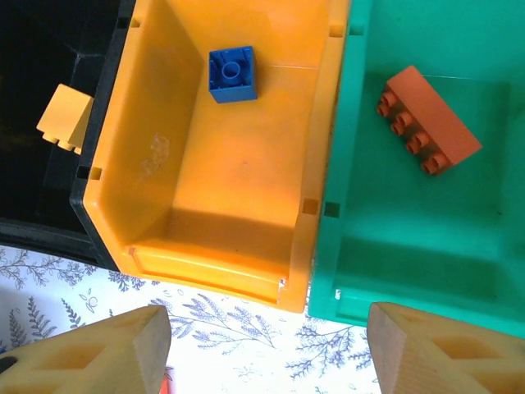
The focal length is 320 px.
Tell me the horizontal and vertical moves to align the end effector with the red brick at 428,120.
=> right by 0.094 m / up by 0.034 m
Tell me the end-effector-frame translation to the small blue brick at 232,74.
=> left by 0.023 m / up by 0.054 m / forward by 0.176 m
Robot, how far forward along the approach axis is the red brick at 428,120 from your fingertips?
=> 0.115 m
